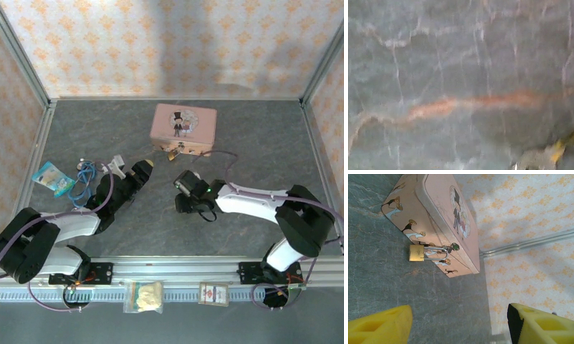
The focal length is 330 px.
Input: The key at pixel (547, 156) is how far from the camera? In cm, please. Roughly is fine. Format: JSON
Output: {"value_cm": 12}
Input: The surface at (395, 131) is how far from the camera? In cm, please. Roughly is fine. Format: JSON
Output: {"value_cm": 14}
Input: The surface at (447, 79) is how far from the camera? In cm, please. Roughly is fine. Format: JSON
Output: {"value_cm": 13}
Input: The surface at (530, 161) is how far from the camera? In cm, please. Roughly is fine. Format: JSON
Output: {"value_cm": 12}
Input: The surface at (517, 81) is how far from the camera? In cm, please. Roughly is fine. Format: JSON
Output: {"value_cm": 12}
